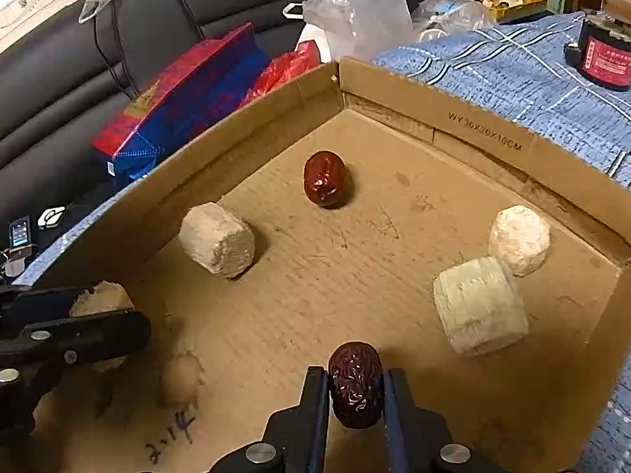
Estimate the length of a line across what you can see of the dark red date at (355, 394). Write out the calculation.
Actual size ≈ 2.8 cm
Opposite edges: (354, 341), (357, 428)
Size in pixels = √((357 - 354)² + (428 - 341)²) = 87 px
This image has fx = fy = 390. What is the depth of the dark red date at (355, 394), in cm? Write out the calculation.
Distance = focal length · actual size / size in pixels = 390 · 2.8 / 87 = 12.6 cm
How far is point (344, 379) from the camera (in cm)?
11.5
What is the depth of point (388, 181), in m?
0.197
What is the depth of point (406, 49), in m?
0.279
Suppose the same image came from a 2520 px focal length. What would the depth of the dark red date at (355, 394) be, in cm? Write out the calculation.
Distance = focal length · actual size / size in pixels = 2520 · 2.8 / 87 = 81.1 cm
